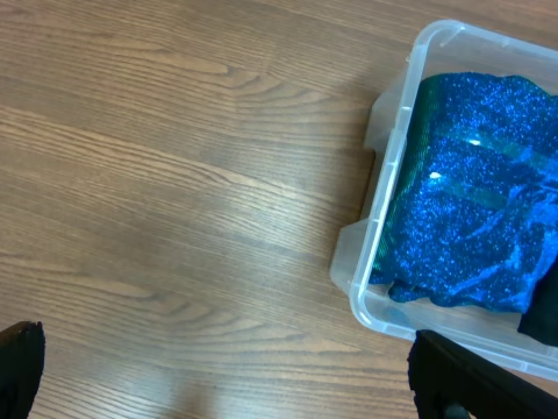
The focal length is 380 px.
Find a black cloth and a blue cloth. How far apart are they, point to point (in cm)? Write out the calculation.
Black cloth: pixel (557, 321), depth ≈ 34.4 cm
Blue cloth: pixel (500, 137), depth ≈ 32.4 cm
Difference in the image plane ≈ 17.9 cm
Depth difference = 34.4 - 32.4 = 2.0 cm
Straight-line distance = √(difference in the image plane² + depth difference²) = √(17.9² + 2.0²) = 18.0 cm
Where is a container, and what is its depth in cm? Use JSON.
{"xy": [457, 47], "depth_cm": 33.7}
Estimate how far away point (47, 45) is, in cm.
45.9
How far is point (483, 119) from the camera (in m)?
0.322
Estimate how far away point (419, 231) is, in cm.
33.2
